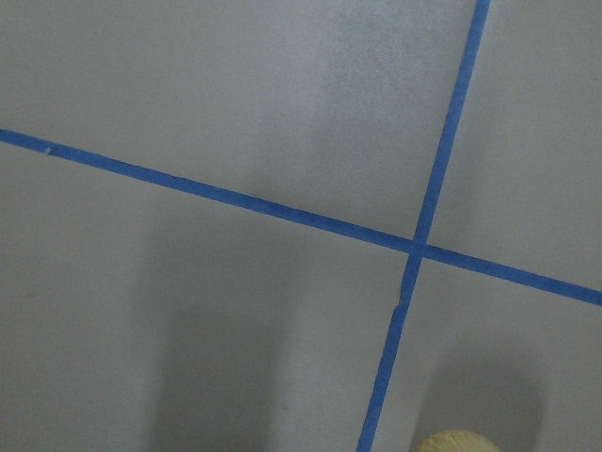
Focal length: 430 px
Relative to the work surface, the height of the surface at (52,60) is 0 mm.
